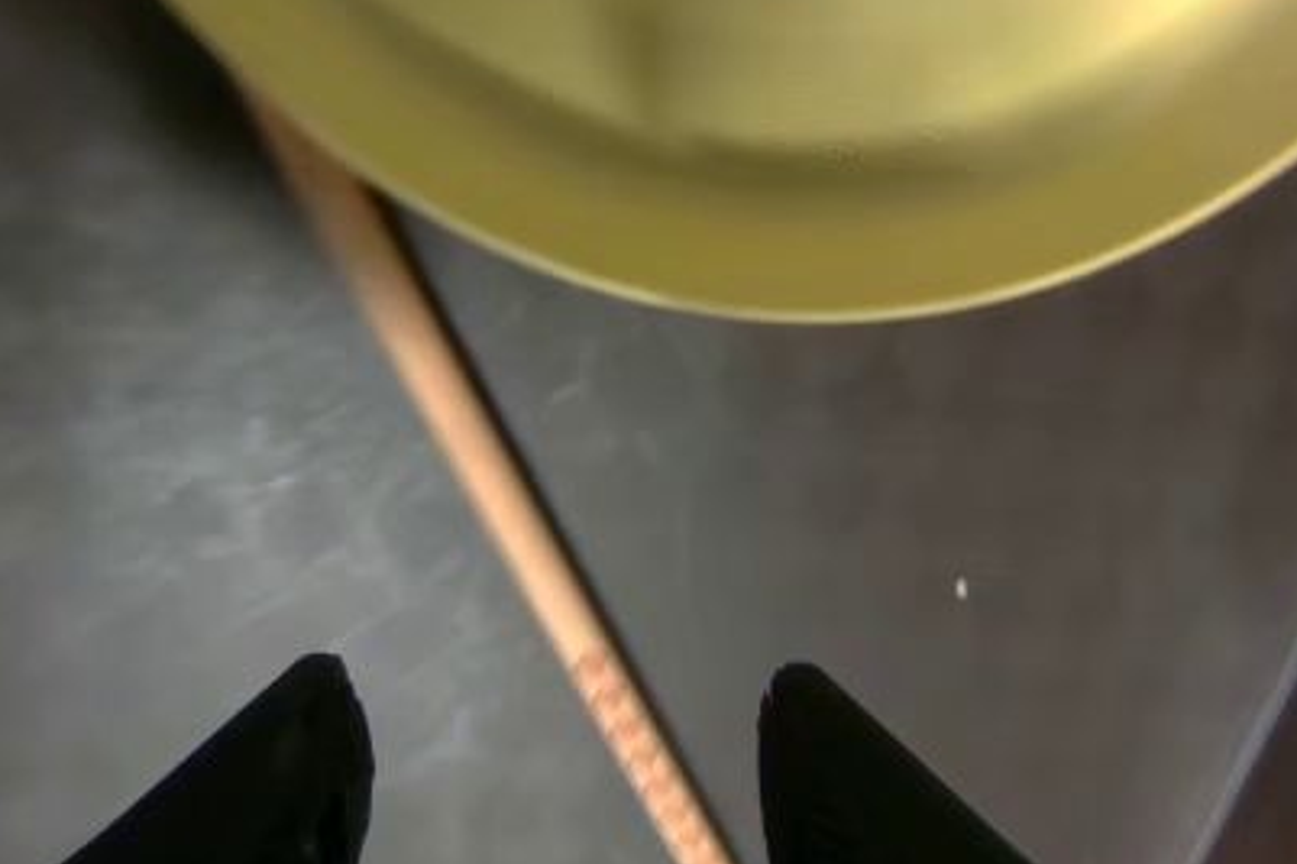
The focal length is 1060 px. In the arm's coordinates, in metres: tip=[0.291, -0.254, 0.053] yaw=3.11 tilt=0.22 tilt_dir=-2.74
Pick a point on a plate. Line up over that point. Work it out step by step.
Plate: pixel (829, 37)
Where the gripper would land: (474, 440)
Gap right in the image ≈ 0.046 m
Gap up in the image ≈ 0.054 m
Image right, in the arm's axes = (cos(yaw), sin(yaw)) = (cos(3.11), sin(3.11)) = (-1.000, 0.032)
Image up, in the arm's axes = (-sin(yaw), cos(yaw)) = (-0.032, -1.000)
Move = gap right · image right + gap up · image up = 0.046 · (-1.000, 0.032) + 0.054 · (-0.032, -1.000) = (-0.048, -0.053) m
Goal = tip + move = (0.291, -0.254) + (-0.048, -0.053) = (0.243, -0.307) m
Length of the move = √((-0.048)² + (-0.053)²) = 0.072 m
Lined up before moving (within 0.02 m)? 0.072 ≥ 0.02, so no
